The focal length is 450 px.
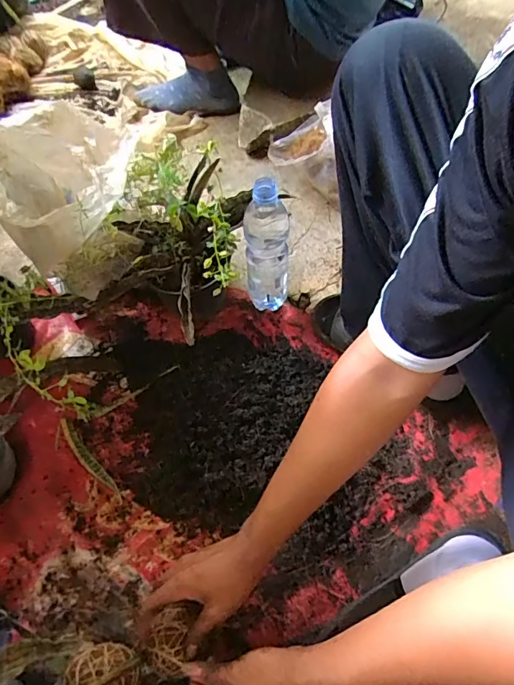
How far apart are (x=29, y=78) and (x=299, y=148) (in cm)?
77.6

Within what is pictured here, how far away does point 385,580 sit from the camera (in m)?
0.555

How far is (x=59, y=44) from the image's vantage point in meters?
1.261

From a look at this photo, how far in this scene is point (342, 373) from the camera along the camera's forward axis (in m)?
0.399

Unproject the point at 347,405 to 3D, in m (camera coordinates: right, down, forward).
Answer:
(0.078, 0.054, 0.389)

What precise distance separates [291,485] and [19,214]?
0.463 m

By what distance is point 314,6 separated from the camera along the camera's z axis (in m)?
0.806

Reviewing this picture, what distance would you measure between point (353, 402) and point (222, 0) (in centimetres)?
90.4

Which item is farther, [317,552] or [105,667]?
[317,552]

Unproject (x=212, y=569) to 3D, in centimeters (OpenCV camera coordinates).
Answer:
(-4.5, 22.6, 45.1)

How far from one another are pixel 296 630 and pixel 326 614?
0.041 m

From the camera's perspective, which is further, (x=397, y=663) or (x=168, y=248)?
(x=168, y=248)

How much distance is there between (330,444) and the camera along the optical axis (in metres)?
0.398

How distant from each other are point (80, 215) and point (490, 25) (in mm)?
1259

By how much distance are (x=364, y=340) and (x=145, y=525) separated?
39.7cm

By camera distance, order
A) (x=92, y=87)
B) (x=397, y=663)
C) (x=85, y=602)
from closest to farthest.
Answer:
(x=397, y=663), (x=85, y=602), (x=92, y=87)

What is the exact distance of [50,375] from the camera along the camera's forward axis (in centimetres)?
64.6

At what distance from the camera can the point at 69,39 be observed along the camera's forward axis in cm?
128.4

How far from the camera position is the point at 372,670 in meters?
0.352

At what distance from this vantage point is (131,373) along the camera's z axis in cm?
70.8

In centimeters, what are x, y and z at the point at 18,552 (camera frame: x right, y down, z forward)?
(-30.8, 27.1, 58.1)

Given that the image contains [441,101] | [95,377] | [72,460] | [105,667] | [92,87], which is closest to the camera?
[441,101]

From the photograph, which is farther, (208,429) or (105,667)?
(208,429)
